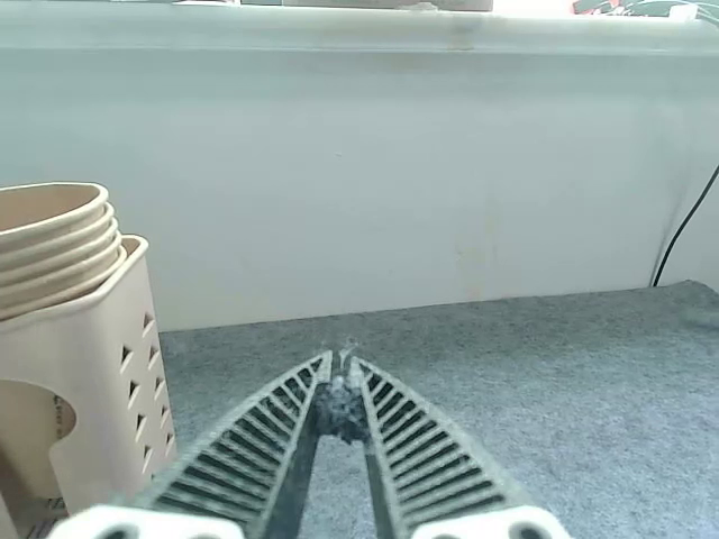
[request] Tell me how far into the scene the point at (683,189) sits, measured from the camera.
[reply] Estimated at 0.522m.
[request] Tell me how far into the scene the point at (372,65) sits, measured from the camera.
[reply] Estimated at 0.413m.
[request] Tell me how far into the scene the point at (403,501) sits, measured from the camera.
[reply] Estimated at 0.086m.
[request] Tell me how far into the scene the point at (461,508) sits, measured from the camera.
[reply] Estimated at 0.083m.
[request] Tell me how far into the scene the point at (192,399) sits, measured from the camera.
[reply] Estimated at 0.376m.
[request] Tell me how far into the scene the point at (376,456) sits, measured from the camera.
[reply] Estimated at 0.097m.
